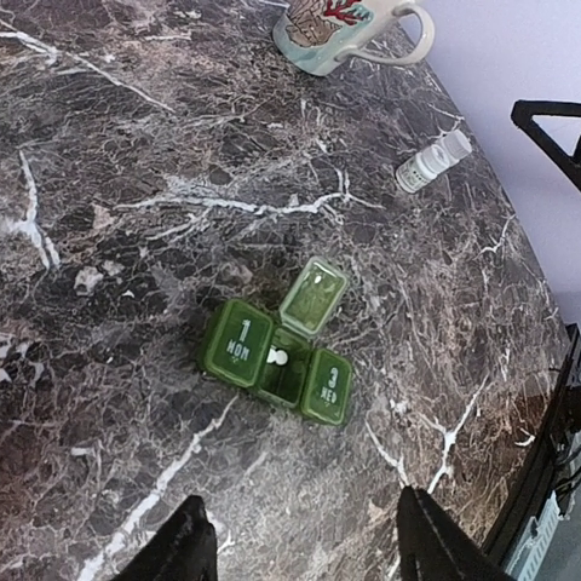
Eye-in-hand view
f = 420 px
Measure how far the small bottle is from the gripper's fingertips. 0.378 metres
